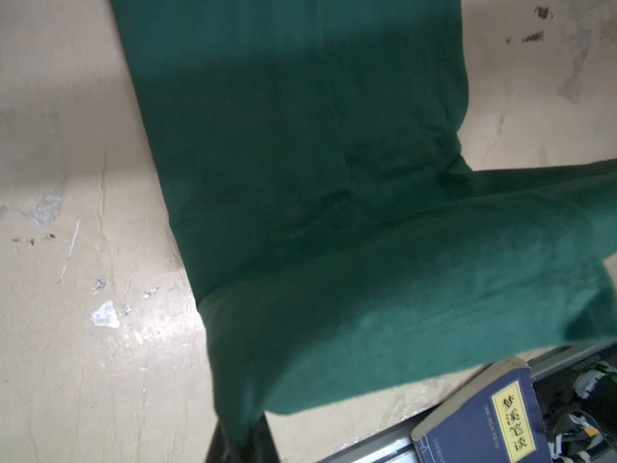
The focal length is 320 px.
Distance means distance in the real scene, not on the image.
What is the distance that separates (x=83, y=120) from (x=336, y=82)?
0.161 m

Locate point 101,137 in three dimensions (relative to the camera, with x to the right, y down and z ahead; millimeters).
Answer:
(-119, -51, 165)

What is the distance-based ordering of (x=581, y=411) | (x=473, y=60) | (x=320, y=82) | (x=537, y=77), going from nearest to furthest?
(x=320, y=82), (x=473, y=60), (x=537, y=77), (x=581, y=411)

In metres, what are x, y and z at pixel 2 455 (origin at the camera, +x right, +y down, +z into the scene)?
(-0.191, 0.133, 0.164)

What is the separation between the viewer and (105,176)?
16.9 centimetres

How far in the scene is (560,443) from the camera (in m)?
0.428

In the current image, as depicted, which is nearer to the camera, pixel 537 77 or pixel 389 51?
pixel 389 51

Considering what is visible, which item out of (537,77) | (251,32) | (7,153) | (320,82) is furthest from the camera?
(537,77)

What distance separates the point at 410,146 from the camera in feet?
0.862

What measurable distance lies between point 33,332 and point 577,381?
1.730 ft

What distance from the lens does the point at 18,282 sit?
6.11 inches

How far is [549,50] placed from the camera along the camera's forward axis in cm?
31.8

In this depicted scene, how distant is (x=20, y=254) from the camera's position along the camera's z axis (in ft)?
0.504

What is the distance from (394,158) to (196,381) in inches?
8.31

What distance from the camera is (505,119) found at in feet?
1.015

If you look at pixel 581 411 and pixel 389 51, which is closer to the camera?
pixel 389 51

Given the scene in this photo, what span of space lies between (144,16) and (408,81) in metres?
0.183

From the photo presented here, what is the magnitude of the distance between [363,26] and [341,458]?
0.328m

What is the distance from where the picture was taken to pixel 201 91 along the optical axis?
18.6 cm

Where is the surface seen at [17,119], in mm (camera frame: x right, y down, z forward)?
(-155, -57, 144)

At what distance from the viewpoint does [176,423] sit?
216 millimetres

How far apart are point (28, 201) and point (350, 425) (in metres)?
0.297

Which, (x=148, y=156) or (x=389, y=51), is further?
(x=389, y=51)
